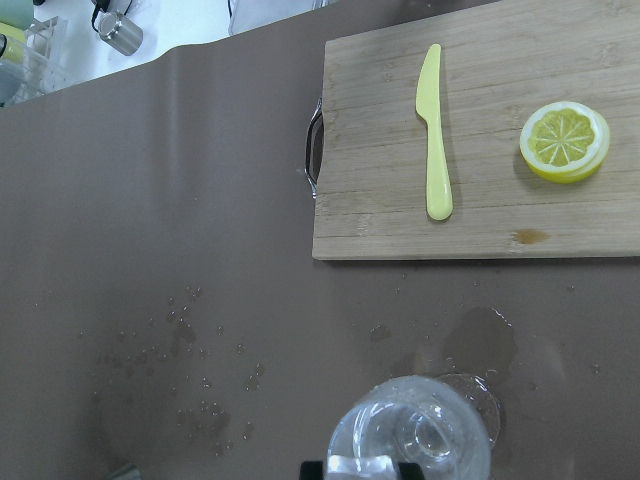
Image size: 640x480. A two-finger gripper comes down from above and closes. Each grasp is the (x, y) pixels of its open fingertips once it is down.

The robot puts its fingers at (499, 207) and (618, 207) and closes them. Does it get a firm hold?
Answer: No

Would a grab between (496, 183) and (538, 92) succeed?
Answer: No

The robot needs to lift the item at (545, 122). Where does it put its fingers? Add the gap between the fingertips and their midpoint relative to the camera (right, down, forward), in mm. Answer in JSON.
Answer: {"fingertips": [[507, 146], [623, 146]], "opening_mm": 83, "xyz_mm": [194, -74, 370]}

